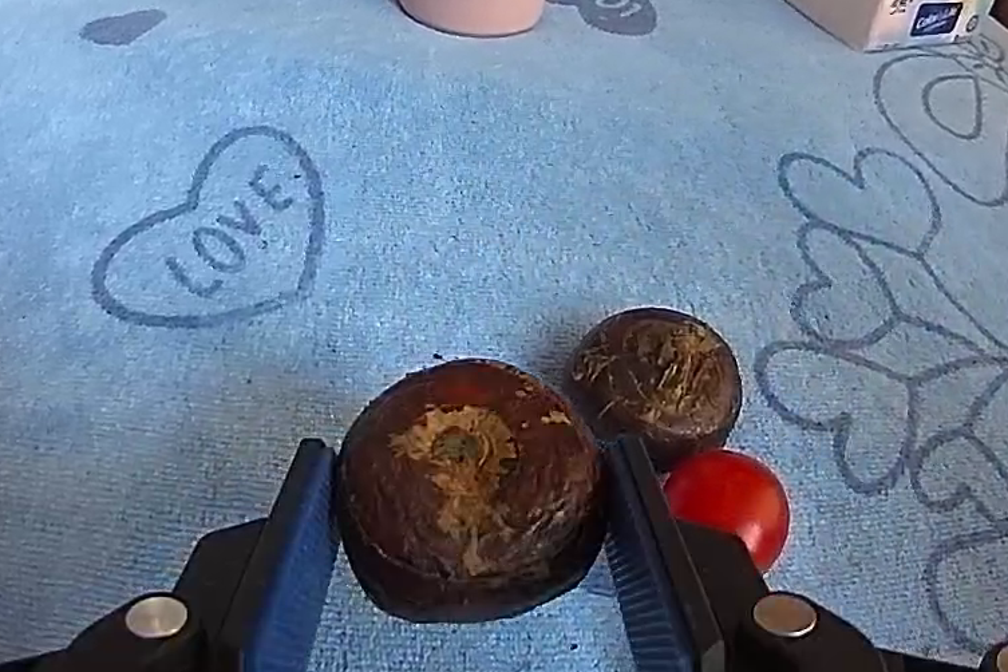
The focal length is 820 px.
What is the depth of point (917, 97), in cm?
34.7
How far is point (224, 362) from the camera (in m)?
0.182
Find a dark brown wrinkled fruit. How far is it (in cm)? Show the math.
Position in the image: (466, 474)
Edge pixels: (336, 489), (597, 489)
Span in pixels = 597 - 336 = 261 px
Actual span ≈ 3.6 cm
Depth = focal length * actual span / span in pixels = 820 * 3.6 / 261 = 11.3 cm
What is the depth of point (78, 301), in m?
0.186
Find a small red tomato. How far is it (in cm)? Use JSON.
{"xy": [719, 486], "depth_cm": 14.9}
